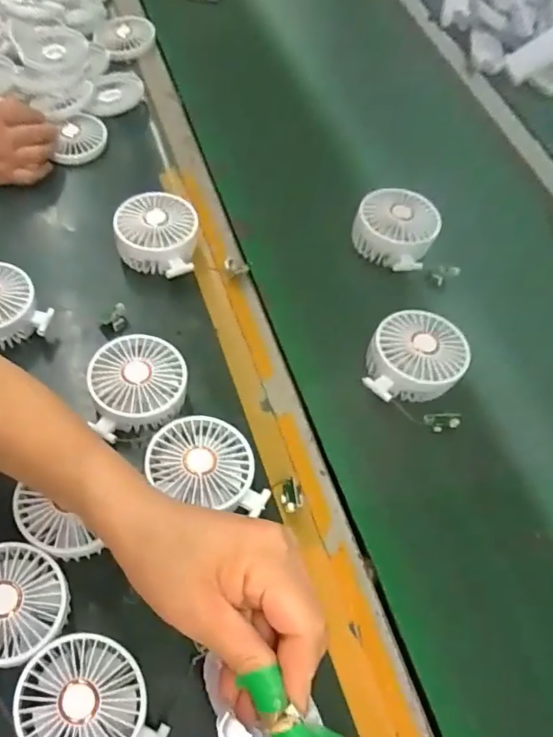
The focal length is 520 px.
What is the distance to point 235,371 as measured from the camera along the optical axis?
20.82 inches

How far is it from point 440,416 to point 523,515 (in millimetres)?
111

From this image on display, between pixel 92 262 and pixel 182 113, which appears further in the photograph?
pixel 182 113

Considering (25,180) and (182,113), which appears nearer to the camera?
(25,180)

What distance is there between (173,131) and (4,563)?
0.584 m

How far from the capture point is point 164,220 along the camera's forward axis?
56.7cm

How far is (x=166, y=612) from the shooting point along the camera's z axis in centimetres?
22.4

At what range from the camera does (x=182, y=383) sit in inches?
18.00

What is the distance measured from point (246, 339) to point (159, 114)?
36.8 centimetres

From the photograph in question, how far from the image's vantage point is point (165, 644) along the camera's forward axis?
1.184 ft

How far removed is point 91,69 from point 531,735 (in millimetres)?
884

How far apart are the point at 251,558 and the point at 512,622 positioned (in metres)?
0.374

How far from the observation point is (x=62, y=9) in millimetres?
795

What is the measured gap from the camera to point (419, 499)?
51.9 centimetres

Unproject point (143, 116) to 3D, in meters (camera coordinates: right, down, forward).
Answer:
(-0.183, -0.302, 0.725)

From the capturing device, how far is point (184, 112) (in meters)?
0.754

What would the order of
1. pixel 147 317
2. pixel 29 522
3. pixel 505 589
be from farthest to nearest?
pixel 147 317 > pixel 505 589 > pixel 29 522

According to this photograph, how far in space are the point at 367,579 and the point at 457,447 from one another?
160 millimetres

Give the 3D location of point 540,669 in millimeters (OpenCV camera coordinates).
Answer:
(221, 268, 463)

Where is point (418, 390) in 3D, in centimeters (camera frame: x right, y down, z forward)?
(12.1, 3.3, 53.3)

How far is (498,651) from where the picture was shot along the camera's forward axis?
0.476 meters

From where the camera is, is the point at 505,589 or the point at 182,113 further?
the point at 182,113

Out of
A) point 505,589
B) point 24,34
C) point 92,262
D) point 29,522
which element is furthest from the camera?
point 24,34
